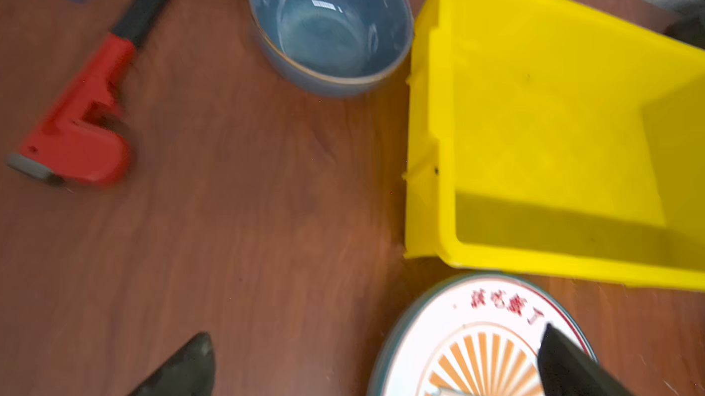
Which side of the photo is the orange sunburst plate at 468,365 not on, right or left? left
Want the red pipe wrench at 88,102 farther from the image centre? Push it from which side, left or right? right
